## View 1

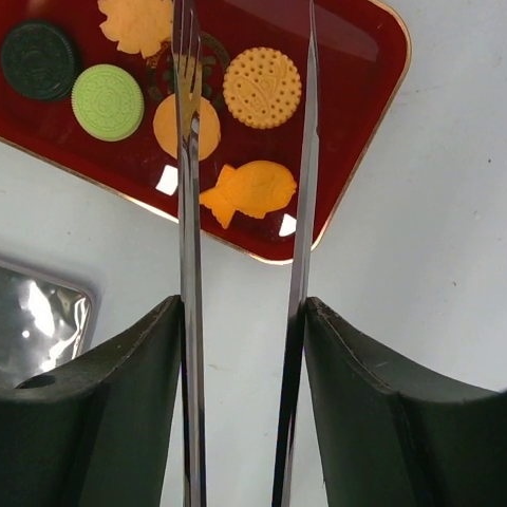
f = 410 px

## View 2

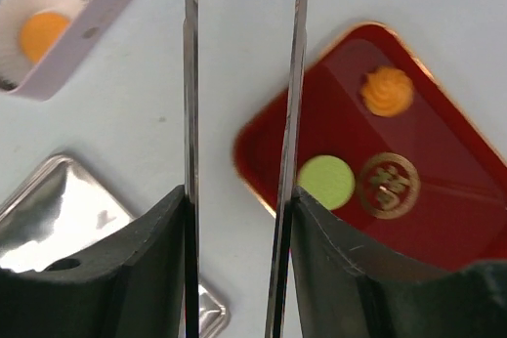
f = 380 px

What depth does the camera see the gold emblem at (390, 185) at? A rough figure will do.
32 cm.
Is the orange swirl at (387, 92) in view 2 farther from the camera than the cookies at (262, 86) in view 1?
Yes.
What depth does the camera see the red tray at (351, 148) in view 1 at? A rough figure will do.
27 cm.
